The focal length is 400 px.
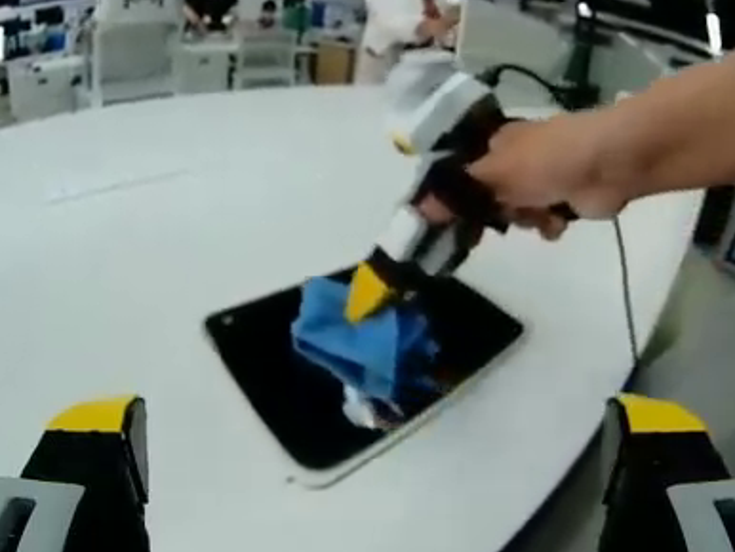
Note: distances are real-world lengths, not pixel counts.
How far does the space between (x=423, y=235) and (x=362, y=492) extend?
15.7 centimetres

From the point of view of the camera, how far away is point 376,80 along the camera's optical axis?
1601 millimetres

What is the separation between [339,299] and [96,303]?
216 millimetres

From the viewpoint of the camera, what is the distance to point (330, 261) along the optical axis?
15.75 inches

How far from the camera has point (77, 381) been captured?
22.8 cm

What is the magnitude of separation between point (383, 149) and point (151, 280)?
52.0cm

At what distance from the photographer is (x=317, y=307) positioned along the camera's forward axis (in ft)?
0.972

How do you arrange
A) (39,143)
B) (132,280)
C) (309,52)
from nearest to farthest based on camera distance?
1. (132,280)
2. (39,143)
3. (309,52)

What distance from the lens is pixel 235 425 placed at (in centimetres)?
23.4

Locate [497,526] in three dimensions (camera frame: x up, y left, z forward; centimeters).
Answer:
(-14.7, -7.4, 19.3)

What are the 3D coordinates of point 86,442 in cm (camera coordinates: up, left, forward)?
(-4.3, 6.7, 7.5)

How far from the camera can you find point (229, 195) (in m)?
0.496

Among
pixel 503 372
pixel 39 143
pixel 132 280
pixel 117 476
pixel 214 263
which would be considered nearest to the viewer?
pixel 117 476

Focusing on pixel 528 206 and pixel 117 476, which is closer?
pixel 117 476

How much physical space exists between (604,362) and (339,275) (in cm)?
25.6

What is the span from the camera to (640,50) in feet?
13.409

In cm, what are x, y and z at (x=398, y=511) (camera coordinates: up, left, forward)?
(-13.4, -1.7, 20.0)

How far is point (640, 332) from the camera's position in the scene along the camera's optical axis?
347 millimetres

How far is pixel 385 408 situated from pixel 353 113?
2.850 feet

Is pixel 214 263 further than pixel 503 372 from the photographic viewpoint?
Yes

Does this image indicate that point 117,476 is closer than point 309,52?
Yes

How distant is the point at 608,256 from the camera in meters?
0.475

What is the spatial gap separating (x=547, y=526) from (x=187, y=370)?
0.261 metres
